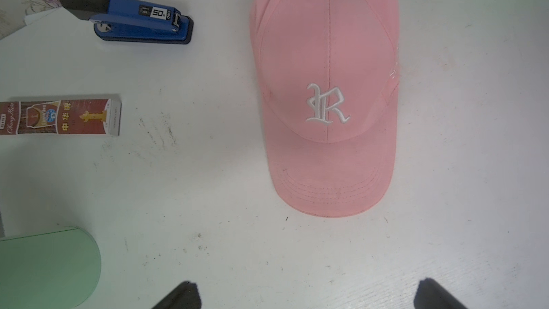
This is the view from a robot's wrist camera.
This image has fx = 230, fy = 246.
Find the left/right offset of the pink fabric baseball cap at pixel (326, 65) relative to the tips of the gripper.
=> Right by 1.6 centimetres.
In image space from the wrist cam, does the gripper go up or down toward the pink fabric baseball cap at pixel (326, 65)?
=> Up.
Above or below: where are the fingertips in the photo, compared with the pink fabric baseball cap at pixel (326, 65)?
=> Below.
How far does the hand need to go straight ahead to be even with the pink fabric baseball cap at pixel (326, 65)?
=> Around 14.9 centimetres.
